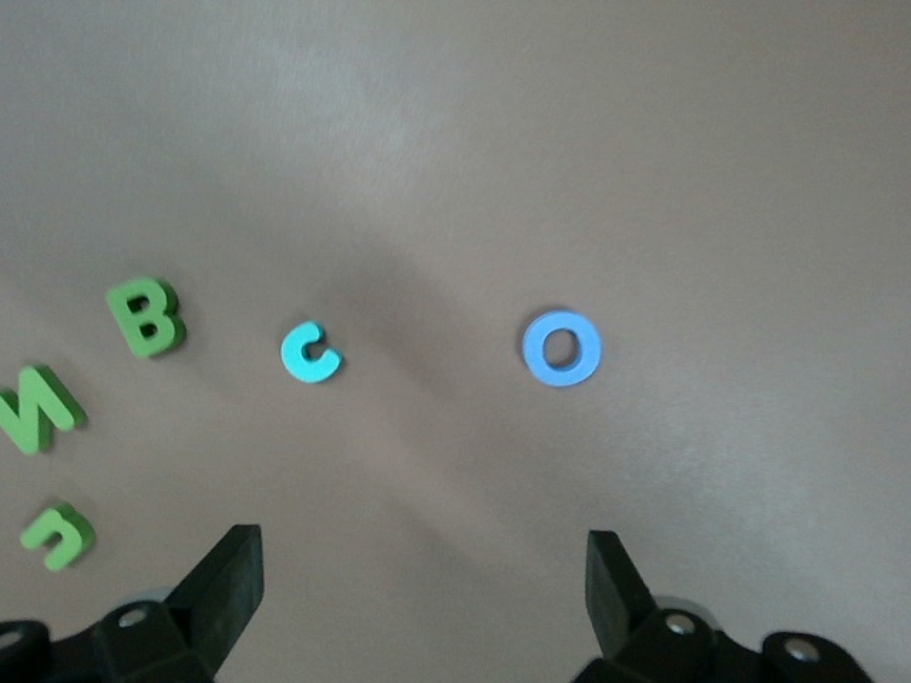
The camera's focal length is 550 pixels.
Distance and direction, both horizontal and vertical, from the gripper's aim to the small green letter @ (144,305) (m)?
left 0.127, then up 0.074
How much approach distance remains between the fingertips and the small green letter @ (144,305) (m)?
0.081
